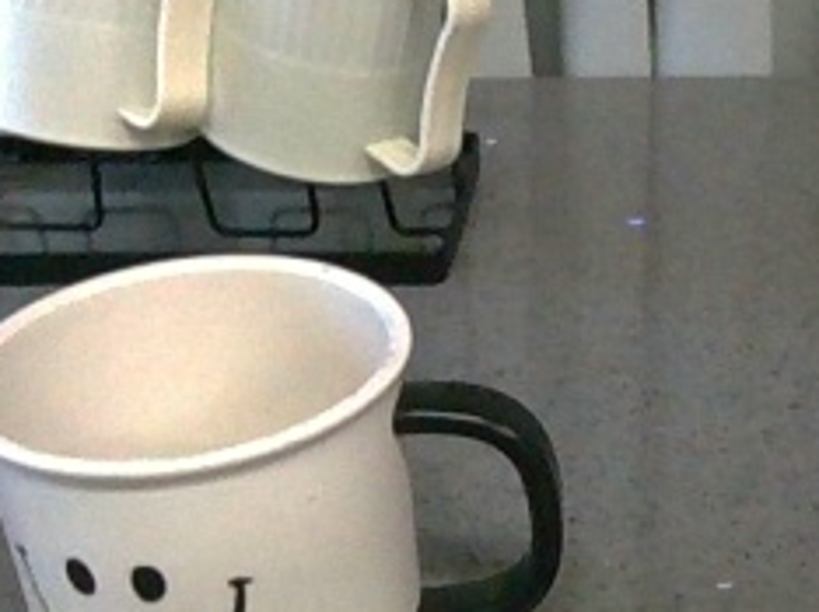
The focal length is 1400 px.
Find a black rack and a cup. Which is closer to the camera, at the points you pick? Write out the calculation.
Black rack: at (19, 211), depth ~ 59.4 cm
Cup: at (183, 424), depth ~ 35.1 cm
Comparison: 35.1 < 59.4
Closer: cup
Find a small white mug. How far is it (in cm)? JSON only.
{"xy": [348, 36], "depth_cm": 45.8}
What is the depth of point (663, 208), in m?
0.594
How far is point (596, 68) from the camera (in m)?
0.761
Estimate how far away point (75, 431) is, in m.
0.325
